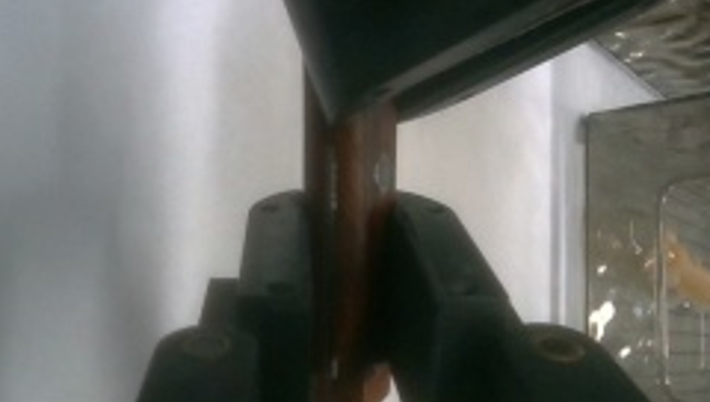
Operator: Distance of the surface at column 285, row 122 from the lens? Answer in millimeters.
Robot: 155 millimetres
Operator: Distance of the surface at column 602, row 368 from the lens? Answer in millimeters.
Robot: 68 millimetres
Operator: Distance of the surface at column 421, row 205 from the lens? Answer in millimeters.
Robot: 94 millimetres
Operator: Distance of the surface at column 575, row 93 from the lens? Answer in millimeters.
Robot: 284 millimetres
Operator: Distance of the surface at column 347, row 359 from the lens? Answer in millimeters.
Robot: 89 millimetres
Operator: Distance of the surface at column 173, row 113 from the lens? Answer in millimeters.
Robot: 131 millimetres
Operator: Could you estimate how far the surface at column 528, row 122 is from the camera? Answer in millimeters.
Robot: 250 millimetres
